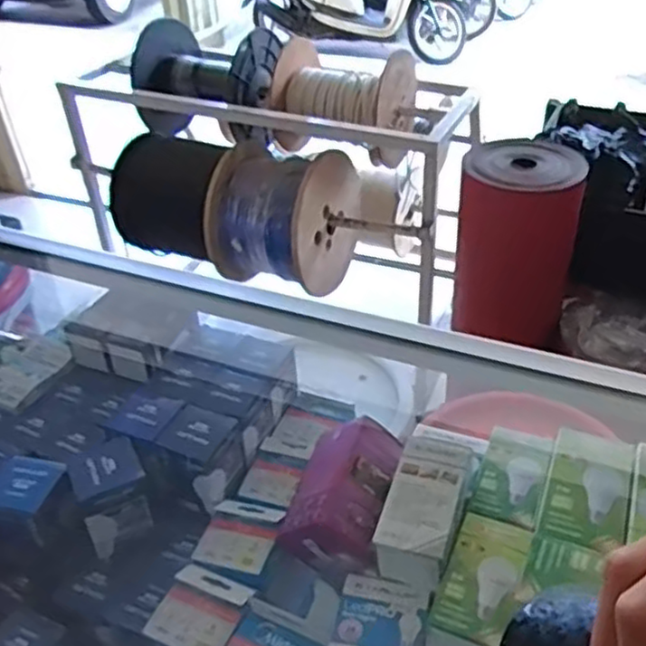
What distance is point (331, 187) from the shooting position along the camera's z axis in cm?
169.8

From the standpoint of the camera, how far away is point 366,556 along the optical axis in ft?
1.817

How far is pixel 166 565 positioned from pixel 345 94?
53.31 inches

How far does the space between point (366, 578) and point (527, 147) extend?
1.154 m

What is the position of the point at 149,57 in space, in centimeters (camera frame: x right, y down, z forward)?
(-43.8, -67.7, 180.6)

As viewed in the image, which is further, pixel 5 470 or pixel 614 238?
pixel 614 238

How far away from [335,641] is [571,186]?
108.9 cm

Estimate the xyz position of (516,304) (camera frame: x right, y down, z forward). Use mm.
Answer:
(428, -41, 1515)

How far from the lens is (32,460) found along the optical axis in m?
0.599

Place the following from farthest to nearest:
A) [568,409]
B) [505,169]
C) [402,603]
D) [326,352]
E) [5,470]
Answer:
[505,169] > [326,352] > [568,409] > [5,470] > [402,603]

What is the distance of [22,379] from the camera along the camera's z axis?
0.675m

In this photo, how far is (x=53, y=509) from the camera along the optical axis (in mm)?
584

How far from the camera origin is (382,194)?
228.7cm

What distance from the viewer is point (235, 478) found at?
62.3 centimetres

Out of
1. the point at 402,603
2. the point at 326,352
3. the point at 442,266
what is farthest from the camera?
the point at 442,266

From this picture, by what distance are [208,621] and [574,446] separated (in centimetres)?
32.3

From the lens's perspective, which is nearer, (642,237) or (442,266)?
(642,237)

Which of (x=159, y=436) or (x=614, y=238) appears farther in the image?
(x=614, y=238)

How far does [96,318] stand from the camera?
71.4cm

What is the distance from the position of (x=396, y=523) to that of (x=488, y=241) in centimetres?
103.0

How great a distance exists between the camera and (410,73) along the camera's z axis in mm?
1692

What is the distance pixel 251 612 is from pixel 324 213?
1242mm

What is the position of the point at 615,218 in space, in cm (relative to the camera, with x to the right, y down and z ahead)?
(67.9, -24.3, 156.7)
